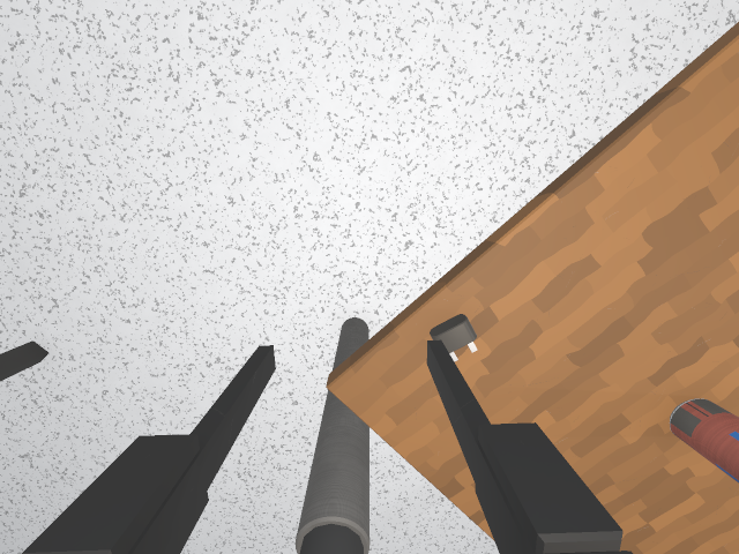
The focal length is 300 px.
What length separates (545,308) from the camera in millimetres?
309

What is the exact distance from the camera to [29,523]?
1.161 m

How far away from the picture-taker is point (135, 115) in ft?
2.706

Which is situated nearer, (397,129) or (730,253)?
(730,253)

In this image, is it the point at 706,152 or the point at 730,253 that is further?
the point at 730,253

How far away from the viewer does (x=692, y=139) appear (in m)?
0.271

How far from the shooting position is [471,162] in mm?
857

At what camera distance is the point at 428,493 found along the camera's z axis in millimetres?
1136

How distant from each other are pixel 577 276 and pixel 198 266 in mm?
968

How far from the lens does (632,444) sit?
0.349 m

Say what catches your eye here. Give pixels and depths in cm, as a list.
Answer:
- charger (455,334): 29.2 cm

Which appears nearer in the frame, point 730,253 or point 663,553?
point 730,253

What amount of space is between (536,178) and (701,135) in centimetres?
64.5

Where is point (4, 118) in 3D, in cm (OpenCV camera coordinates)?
(-100.6, -43.7, 82.5)

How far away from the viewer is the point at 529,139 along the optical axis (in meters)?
0.843

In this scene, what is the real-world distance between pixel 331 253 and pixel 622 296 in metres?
0.722

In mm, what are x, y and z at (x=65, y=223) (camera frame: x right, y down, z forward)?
(-906, -160, 892)

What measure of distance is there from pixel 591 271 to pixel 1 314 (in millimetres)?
1553
